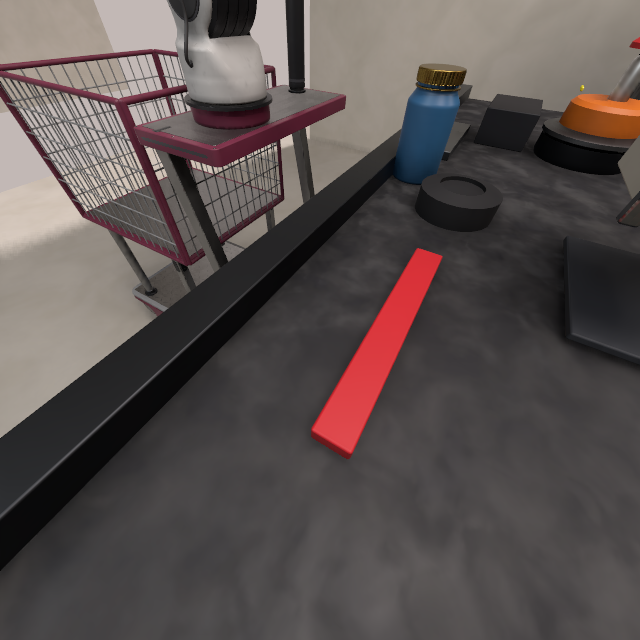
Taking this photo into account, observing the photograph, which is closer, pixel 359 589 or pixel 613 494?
pixel 359 589

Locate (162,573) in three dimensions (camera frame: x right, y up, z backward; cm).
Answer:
(-7.7, -12.4, -13.3)

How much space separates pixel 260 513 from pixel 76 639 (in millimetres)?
86

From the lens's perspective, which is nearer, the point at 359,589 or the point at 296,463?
the point at 359,589

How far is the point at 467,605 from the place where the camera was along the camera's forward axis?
0.129 meters

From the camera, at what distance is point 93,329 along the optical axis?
127.5 cm

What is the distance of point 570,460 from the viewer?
0.171 meters

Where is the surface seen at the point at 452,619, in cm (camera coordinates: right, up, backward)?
(6.1, -13.8, -12.6)

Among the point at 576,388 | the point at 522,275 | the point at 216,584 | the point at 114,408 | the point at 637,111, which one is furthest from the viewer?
the point at 637,111

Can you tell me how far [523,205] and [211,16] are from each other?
0.563 m

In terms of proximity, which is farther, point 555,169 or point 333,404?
point 555,169

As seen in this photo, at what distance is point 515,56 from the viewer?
76.42 inches

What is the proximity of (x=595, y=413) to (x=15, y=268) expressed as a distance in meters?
2.359

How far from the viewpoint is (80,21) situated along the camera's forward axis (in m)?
3.626

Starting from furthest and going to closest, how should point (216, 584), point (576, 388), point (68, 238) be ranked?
point (68, 238)
point (576, 388)
point (216, 584)

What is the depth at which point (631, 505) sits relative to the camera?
0.514 feet

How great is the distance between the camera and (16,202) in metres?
1.996

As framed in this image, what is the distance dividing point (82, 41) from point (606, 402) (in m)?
6.255

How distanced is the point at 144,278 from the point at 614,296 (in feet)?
4.510

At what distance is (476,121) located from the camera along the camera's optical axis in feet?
2.166

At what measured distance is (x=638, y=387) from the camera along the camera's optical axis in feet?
0.676

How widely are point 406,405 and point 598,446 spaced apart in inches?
4.85

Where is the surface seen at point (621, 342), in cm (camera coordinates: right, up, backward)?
(24.1, -1.8, -21.8)
